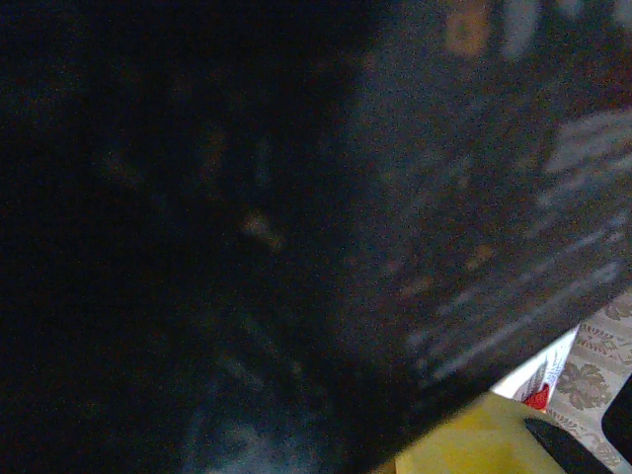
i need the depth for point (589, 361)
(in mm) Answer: 548 mm
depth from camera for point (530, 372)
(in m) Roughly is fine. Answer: 0.43 m
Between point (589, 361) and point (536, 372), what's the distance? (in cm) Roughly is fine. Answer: 17 cm
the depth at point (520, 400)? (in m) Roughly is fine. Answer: 0.44 m
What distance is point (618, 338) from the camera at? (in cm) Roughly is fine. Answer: 53 cm
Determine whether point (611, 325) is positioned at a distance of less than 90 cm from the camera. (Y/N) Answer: Y
